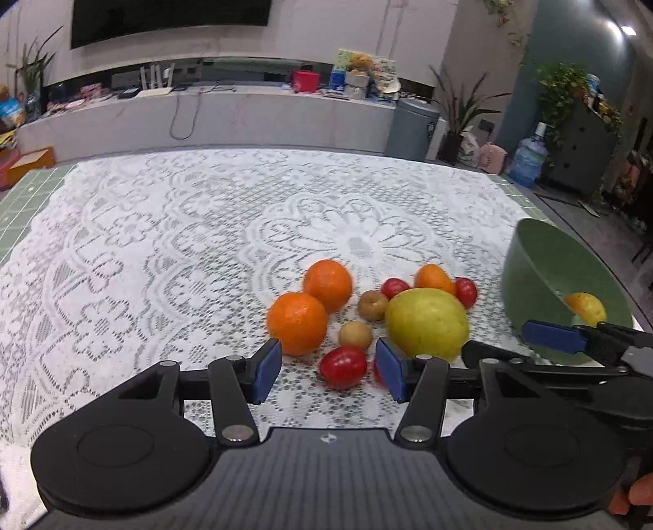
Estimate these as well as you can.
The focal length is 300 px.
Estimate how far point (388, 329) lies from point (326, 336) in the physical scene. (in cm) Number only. 5.3
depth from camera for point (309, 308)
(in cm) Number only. 21.0
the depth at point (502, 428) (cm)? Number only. 5.6
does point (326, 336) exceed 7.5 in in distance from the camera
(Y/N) Y
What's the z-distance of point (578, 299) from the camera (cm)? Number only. 27.4
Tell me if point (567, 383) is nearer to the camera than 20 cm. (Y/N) Y
